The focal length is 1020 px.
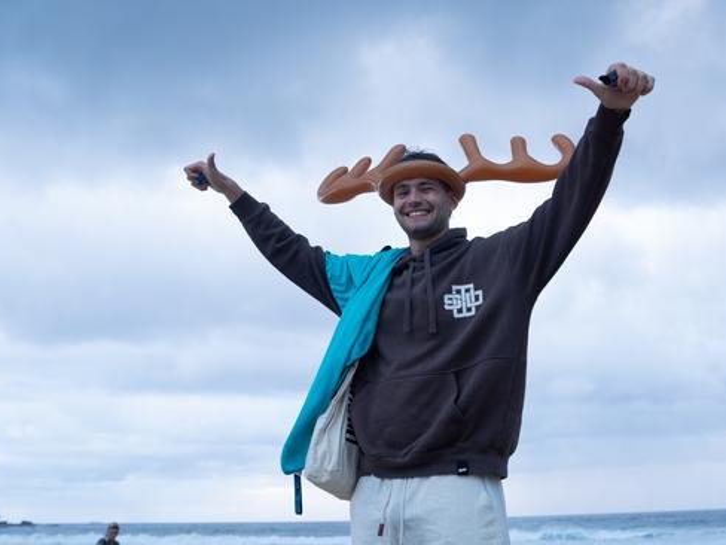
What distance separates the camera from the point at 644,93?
224 centimetres

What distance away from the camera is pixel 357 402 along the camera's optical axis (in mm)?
2594

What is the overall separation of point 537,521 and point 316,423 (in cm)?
4037

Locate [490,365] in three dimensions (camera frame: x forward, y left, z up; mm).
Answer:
(2384, -297, -217)

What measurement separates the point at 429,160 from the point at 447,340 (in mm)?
521

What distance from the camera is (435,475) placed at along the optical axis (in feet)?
7.89

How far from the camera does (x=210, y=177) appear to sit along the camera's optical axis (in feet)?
9.96

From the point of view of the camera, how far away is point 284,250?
298 centimetres

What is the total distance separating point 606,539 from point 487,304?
93.1 feet

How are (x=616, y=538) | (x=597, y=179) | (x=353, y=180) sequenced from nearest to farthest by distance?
(x=597, y=179) → (x=353, y=180) → (x=616, y=538)

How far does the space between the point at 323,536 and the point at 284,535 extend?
282cm

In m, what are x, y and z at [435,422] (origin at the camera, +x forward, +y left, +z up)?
(2.40, -0.17, -0.35)

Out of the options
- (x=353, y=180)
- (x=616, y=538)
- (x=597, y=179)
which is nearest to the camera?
(x=597, y=179)

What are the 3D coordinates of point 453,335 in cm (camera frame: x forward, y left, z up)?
(250, -22, -15)

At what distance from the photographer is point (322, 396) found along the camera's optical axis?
2591mm

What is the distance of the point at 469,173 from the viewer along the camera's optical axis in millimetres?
2940

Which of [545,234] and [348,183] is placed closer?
[545,234]

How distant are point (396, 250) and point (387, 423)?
56 centimetres

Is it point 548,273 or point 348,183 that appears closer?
point 548,273

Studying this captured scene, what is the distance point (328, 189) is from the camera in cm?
320

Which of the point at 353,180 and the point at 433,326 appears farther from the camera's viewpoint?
the point at 353,180

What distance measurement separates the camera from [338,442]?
256cm

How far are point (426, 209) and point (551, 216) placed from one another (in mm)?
381
